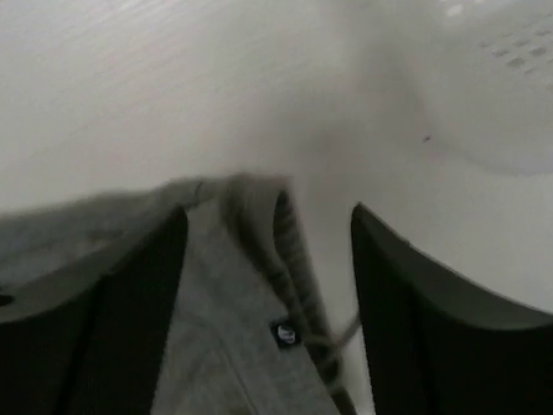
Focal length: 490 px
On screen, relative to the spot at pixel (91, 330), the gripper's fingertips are higher.
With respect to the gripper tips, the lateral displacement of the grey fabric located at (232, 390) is 2.6 centimetres left.
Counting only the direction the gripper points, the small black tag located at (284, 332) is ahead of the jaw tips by 1.2 centimetres.
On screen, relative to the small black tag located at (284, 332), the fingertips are higher.
